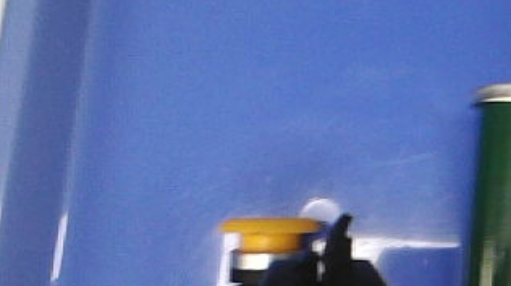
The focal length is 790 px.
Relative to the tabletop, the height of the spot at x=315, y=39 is 0 mm.
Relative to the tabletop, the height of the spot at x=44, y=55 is 20 mm.
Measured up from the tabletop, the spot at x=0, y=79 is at 29 mm.
